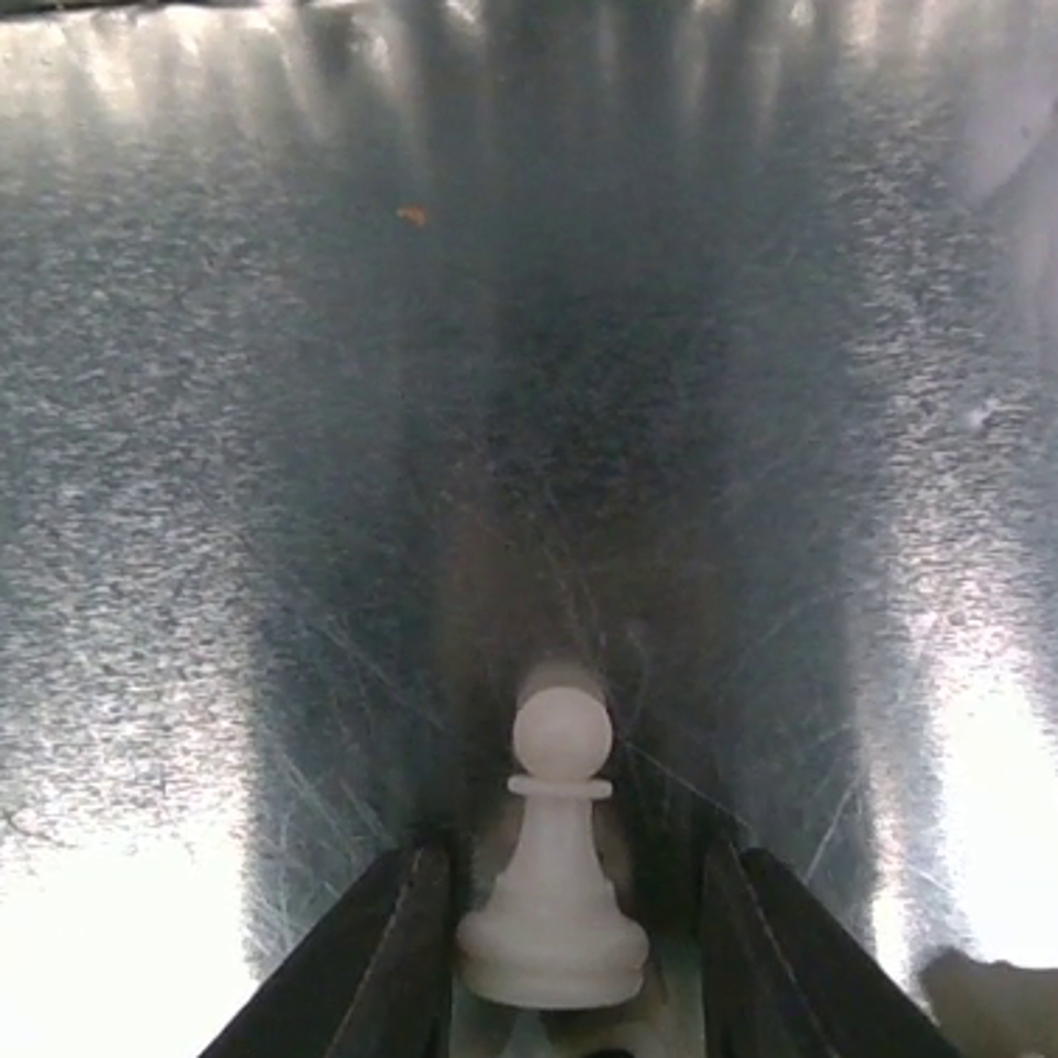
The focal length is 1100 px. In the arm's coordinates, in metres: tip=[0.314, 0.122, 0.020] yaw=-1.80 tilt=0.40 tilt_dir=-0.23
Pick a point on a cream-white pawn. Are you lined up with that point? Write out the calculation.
Cream-white pawn: at (551, 941)
Going straight down, the gripper lands at: (574, 916)
Gap right in the image ≈ -0.002 m
Gap up in the image ≈ 0.000 m
Image right, in the arm's axes = (cos(yaw), sin(yaw)) = (cos(-1.80), sin(-1.80)) = (-0.227, -0.974)
Image up, in the arm's axes = (-sin(yaw), cos(yaw)) = (0.974, -0.227)
Move = gap right × image right + gap up × image up = -0.002 × (-0.227, -0.974) + 0.000 × (0.974, -0.227) = (0.000, 0.002) m
Target = tip + move = (0.314, 0.122) + (0.000, 0.002) = (0.314, 0.124) m
Length of the move = √(0.000² + 0.002²) = 0.002 m
Lined up (within 0.02 m)? 0.002 < 0.02, so yes
